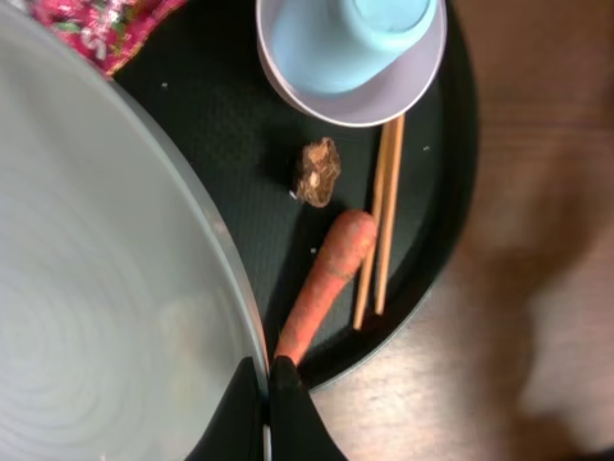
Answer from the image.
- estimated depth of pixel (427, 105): 325 millimeters.
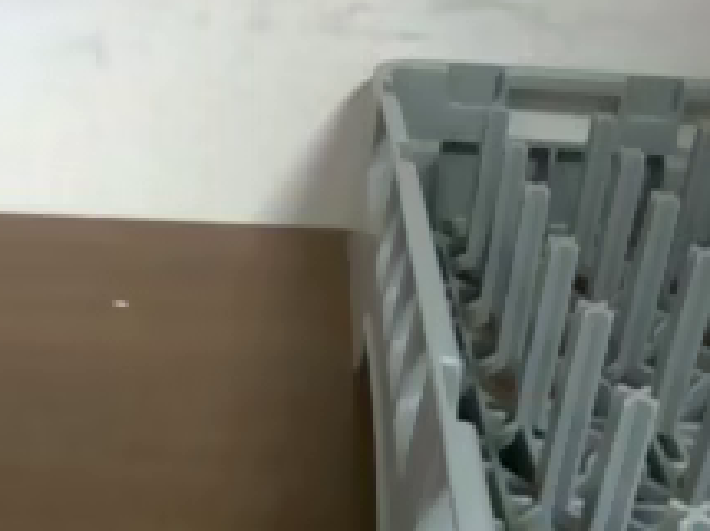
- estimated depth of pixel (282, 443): 431 millimeters.
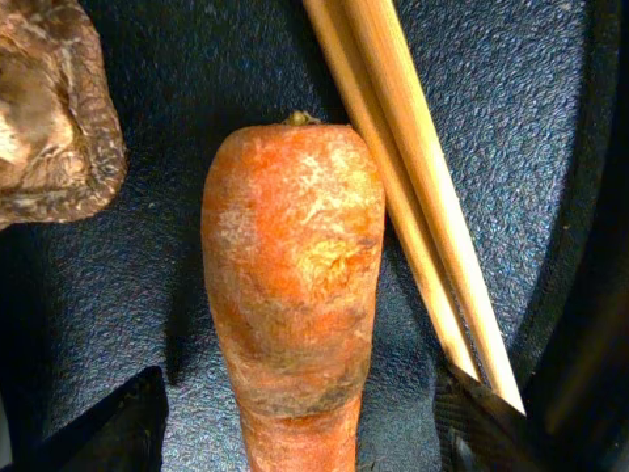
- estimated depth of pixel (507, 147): 88 millimeters.
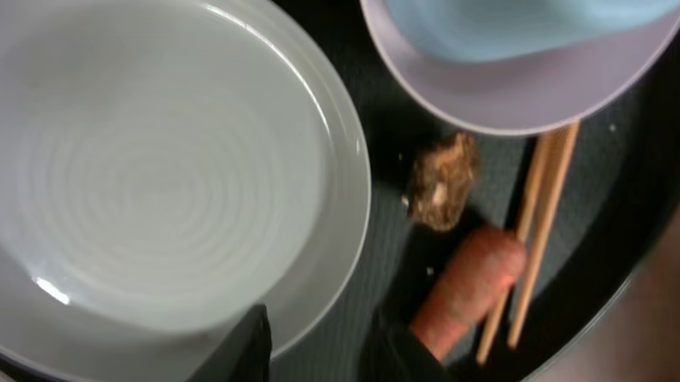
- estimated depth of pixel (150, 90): 158 millimeters.
